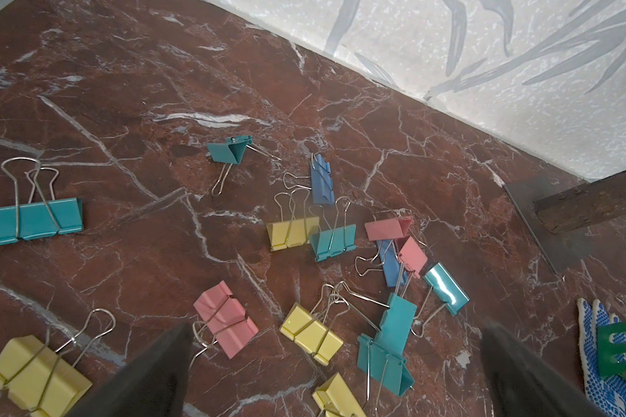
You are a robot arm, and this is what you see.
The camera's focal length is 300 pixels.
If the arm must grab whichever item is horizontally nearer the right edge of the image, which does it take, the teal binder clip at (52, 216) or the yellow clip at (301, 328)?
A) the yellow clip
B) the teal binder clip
A) the yellow clip
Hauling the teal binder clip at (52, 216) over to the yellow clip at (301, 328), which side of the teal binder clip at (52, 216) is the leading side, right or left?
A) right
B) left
A) right
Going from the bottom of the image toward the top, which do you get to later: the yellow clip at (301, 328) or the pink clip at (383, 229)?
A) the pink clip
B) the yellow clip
A) the pink clip
